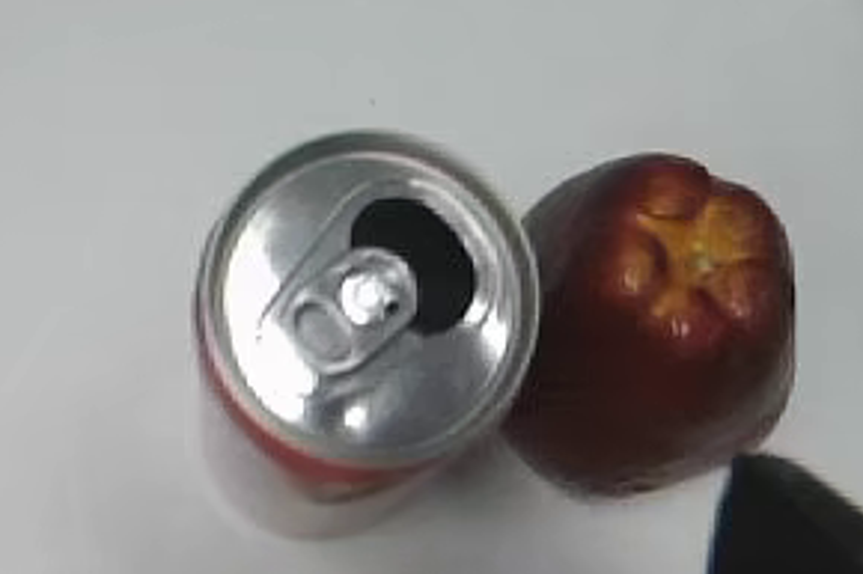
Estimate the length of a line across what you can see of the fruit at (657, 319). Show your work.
True size ~ 7.3 cm
Edges: (641, 488), (674, 157)
Apparent size = sqrt((674 - 641)**2 + (488 - 157)**2) = 333 px
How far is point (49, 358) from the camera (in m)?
0.362
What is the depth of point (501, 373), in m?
0.219
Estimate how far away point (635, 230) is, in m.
0.294
